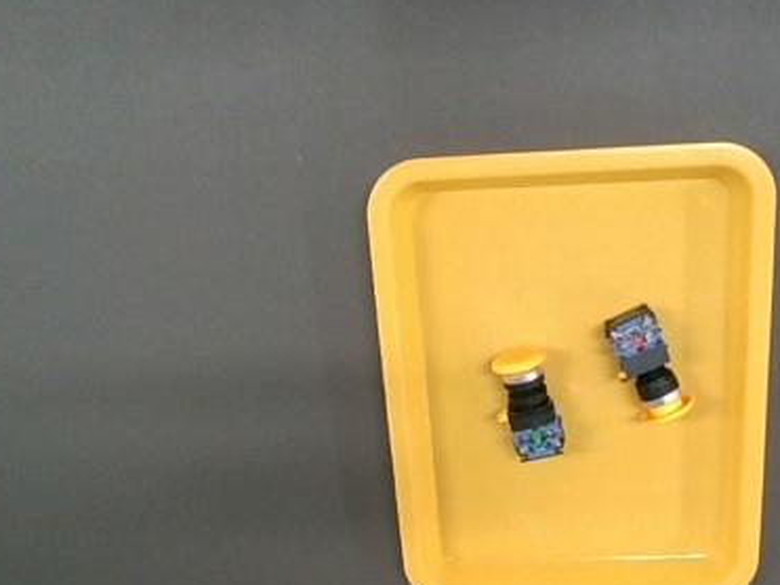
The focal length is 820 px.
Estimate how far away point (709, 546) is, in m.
0.626
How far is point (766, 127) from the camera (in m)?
0.533
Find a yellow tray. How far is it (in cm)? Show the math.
Position in the image: (501, 249)
Opposite edges: (386, 379), (766, 372)
Size in pixels = √((766 - 386)² + (379 - 372)²) = 380 px
Actual size ≈ 26.3 cm
Distance = focal length · actual size / size in pixels = 820 · 26.3 / 380 = 56.8 cm
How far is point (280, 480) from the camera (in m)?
0.640
